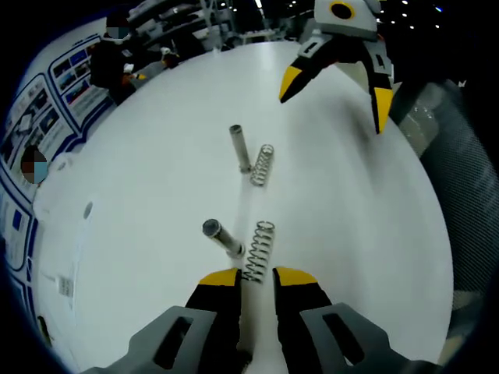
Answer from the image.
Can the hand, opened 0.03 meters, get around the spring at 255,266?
yes
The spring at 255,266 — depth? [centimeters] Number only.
12.9
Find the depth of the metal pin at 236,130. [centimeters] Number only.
14.0
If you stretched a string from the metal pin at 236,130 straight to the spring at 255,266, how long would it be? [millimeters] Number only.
119
